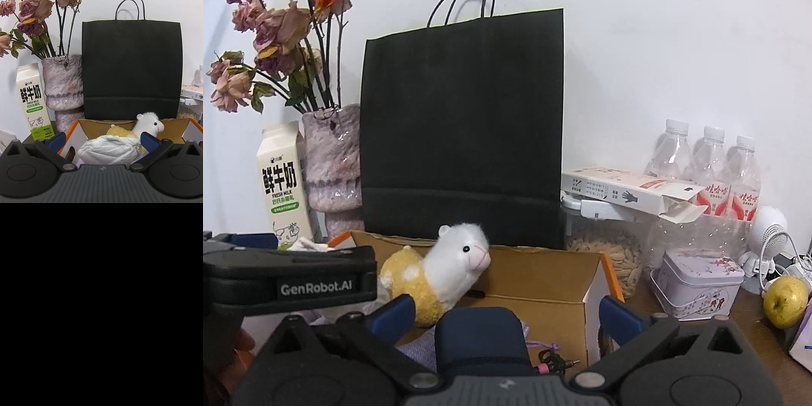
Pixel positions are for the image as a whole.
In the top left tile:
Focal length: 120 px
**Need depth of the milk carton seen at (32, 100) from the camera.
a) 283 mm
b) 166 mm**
a

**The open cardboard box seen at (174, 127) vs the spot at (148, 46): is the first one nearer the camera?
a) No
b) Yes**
a

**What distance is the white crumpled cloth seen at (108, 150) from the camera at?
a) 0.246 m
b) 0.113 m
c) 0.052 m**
b

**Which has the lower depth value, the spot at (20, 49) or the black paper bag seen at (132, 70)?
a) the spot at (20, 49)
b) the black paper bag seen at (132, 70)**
b

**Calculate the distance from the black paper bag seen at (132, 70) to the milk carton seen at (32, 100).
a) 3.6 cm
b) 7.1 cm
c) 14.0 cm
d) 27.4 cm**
d

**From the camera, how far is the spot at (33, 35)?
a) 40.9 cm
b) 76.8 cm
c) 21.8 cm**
c

